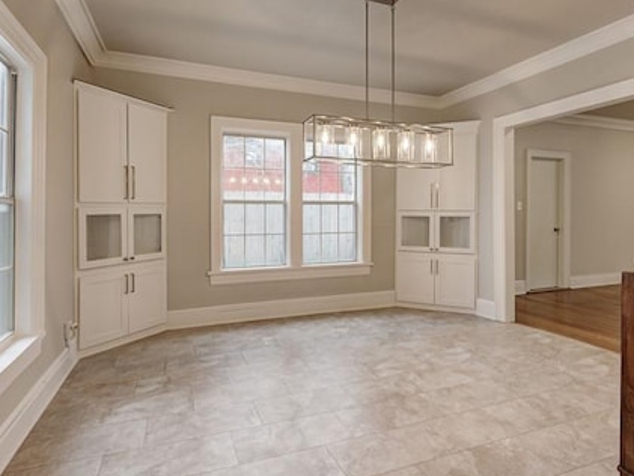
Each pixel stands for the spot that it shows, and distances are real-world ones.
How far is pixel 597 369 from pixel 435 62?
10.4 feet

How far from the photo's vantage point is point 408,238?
5312 millimetres

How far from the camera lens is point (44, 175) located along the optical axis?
8.28 ft

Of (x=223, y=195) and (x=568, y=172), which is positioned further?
(x=568, y=172)

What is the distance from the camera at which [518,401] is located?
2669 mm

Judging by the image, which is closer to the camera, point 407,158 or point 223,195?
point 407,158

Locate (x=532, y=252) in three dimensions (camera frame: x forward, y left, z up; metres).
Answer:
(6.31, -3.45, -0.21)

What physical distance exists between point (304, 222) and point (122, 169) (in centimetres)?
210

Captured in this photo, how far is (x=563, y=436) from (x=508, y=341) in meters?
1.70

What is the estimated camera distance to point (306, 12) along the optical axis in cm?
303

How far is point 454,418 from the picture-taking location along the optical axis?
8.08 feet

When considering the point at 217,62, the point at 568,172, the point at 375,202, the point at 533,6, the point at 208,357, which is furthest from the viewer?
the point at 568,172

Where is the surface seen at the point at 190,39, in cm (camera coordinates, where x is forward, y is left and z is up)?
(357, 115, 182)

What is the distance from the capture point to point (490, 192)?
460 cm

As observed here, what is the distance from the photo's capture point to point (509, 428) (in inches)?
92.2

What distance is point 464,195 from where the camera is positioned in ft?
15.8

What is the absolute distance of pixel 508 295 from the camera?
454 cm

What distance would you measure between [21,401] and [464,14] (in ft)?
12.9

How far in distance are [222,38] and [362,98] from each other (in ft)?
6.60

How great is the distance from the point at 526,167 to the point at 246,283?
4647 mm

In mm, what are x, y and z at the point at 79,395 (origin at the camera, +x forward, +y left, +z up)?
(2807, 1604, -1052)

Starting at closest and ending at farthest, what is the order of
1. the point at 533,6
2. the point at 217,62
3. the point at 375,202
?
1. the point at 533,6
2. the point at 217,62
3. the point at 375,202
